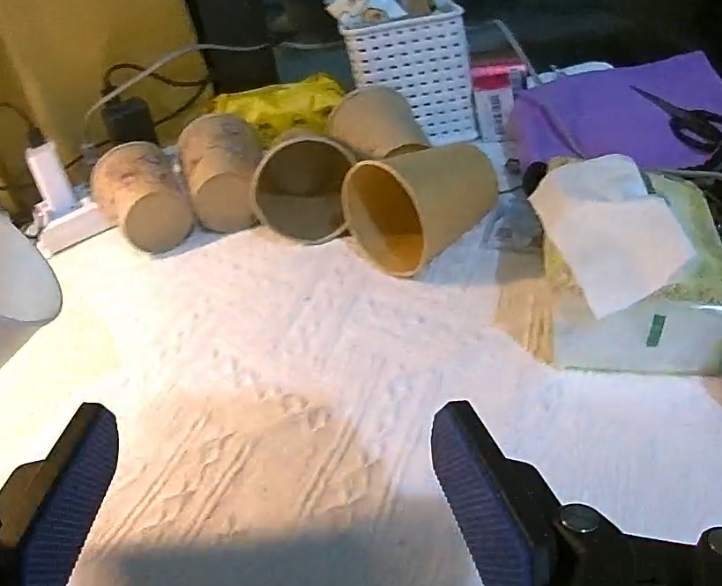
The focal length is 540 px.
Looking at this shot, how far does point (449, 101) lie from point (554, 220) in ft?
0.707

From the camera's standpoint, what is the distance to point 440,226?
11.49 inches

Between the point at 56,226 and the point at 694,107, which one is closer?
the point at 694,107

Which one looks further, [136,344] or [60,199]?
[60,199]

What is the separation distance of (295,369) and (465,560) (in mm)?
132

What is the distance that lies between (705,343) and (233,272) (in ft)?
0.924

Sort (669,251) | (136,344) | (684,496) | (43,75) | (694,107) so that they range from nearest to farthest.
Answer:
(684,496), (669,251), (136,344), (694,107), (43,75)

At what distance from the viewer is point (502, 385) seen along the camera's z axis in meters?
0.243

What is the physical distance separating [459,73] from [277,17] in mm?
207

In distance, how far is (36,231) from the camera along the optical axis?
0.439 meters

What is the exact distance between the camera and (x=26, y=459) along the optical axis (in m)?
0.238

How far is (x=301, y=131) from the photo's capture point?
0.387 metres

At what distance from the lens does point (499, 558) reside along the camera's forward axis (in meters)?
0.082

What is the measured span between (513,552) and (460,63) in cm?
40.2

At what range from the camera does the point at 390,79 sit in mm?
410

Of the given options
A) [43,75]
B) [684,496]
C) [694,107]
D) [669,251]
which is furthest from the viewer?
[43,75]

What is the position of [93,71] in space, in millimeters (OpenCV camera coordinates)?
(-236, -200, 418)

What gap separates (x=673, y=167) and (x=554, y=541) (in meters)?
0.328

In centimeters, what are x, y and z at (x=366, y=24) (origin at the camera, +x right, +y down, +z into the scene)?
(1.0, -20.9, 39.0)

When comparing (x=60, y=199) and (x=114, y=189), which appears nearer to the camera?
(x=114, y=189)

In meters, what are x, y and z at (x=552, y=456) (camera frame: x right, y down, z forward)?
(0.080, 0.067, 0.208)

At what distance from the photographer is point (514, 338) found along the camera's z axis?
0.264 m

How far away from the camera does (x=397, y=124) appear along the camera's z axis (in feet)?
1.176
